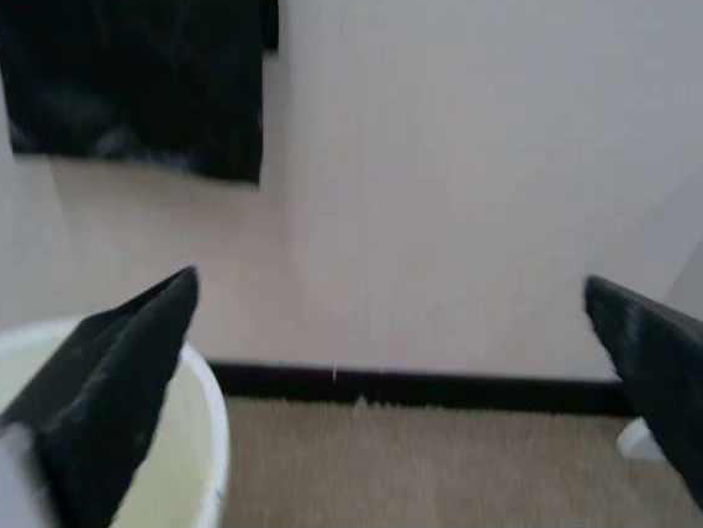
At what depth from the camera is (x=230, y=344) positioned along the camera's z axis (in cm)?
62.7

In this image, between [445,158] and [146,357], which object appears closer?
[146,357]

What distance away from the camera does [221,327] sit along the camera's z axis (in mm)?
617

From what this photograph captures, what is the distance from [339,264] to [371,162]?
12.1 centimetres

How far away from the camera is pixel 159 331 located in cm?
8.6

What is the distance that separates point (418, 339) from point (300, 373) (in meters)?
0.190

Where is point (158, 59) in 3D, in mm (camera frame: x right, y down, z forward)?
(-215, -170, 437)

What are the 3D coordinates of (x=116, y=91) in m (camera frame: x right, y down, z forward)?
(-0.273, -0.150, 0.454)

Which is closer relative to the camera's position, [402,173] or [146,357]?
[146,357]

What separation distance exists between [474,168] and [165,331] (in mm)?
491

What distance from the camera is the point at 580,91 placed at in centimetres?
48.9

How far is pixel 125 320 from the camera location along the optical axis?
0.272 feet

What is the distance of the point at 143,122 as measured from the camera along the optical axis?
0.462 metres

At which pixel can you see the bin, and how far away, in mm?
(199, 459), 279 mm

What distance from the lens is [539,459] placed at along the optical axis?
0.591 m

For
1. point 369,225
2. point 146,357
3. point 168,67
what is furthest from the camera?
point 369,225

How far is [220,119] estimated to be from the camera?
444 mm

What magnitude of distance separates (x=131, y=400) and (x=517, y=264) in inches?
22.26
